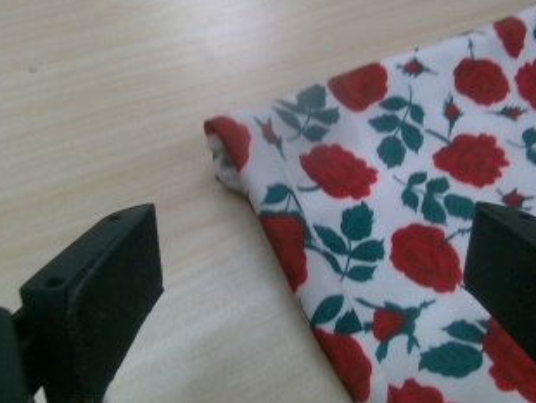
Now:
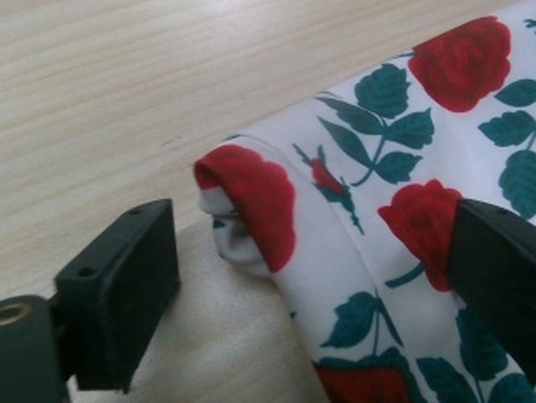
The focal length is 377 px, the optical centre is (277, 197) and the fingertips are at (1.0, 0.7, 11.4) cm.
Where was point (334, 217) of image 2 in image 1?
[272, 150]
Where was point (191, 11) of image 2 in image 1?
[203, 54]
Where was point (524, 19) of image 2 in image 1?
[396, 64]
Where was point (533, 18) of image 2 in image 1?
[400, 64]
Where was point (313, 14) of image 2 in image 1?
[280, 58]
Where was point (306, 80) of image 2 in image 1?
[272, 94]
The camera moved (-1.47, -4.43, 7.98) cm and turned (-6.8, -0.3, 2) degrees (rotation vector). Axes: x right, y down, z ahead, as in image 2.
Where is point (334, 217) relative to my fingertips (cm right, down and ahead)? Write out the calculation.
In image 1: (272, 150)
Lens distortion: small
With the camera's turn undone = (272, 150) rotated by (6.8, 0.3, -2) degrees = (271, 104)
Parallax in y = 104 − 217 = -113 px
Pixels from centre = 104 − 197 = -93 px
Depth = (focal length × move down − pixels from centre × move ahead) / parallax = (377 × (-4.43) − (-93) × 7.98) / (-113) = (-1670.11 − (-742.14)) / (-113) = -927.97 / (-113) = 8.2 cm
Right of the camera = (x − centre x) × depth / focal length = (334 − 277) × 8.2 / 377 = 1.2 cm
Down from the camera = (y − centre y) × depth / focal length = (217 − 197) × 8.2 / 377 = 0.4 cm
From the fingertips = (right, down, depth) − fingertips = (1.2, 0.4, 8.2) − (1.0, 0.7, 11.4) = (0.2, -0.3, -3.2) cm
Would the fingertips close on that exact spot? maybe
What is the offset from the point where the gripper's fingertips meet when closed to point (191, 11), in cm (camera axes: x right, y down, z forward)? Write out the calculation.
In image 1: (203, 54)
Lens distortion: small
With the camera's turn undone = (203, 54) rotated by (6.8, 0.3, -2) degrees = (195, 3)
Parallax in y = 3 − 11 = -8 px, too small to triangulate
Depth by eye ≈ 14.4 cm
Right of the camera = (x − centre x) × depth / focal length = (191 − 277) × 14.4 / 377 = -3.3 cm
Down from the camera = (y − centre y) × depth / focal length = (11 − 197) × 14.4 / 377 = -7.1 cm
From the fingertips = (right, down, depth) − fingertips = (-3.3, -7.1, 14.4) − (1.0, 0.7, 11.4) = (-4.3, -7.8, 3.0) cm
Would the fingertips close on that exact spot? no
